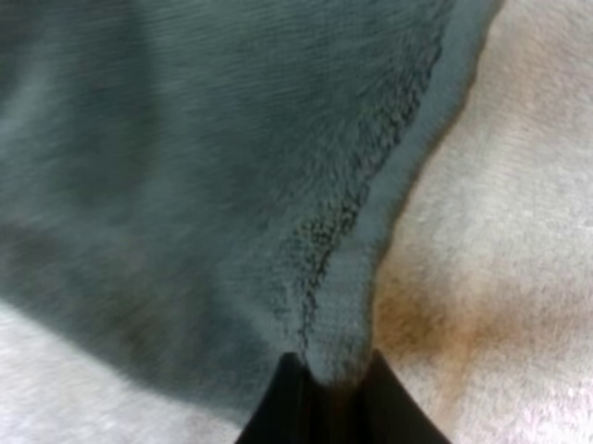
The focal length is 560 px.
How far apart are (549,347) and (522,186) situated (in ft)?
0.185

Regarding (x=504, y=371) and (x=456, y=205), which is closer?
(x=456, y=205)

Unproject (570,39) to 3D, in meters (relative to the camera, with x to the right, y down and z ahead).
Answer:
(0.078, -0.058, 0.170)

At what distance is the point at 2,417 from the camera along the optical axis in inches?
8.67

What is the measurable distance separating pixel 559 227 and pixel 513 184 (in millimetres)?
21

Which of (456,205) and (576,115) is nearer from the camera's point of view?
(456,205)

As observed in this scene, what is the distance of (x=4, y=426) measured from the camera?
8.74 inches

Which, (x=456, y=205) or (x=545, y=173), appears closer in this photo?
(x=456, y=205)

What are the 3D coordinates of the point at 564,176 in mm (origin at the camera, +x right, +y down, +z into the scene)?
(81, -18, 180)

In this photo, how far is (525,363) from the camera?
19.5 centimetres

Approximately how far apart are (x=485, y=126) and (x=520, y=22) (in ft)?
0.127

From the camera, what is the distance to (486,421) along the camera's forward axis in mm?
200

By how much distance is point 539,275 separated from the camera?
18.8 centimetres

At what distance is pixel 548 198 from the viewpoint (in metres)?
0.182

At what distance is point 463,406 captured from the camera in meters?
0.170

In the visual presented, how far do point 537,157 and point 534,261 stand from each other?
3.4 centimetres

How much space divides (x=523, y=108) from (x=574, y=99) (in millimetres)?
15

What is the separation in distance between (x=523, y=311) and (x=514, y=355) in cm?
1.6

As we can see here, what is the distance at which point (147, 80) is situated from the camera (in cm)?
13.6

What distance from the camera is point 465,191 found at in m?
0.135

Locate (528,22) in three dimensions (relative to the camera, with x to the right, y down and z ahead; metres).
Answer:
(0.065, -0.062, 0.169)
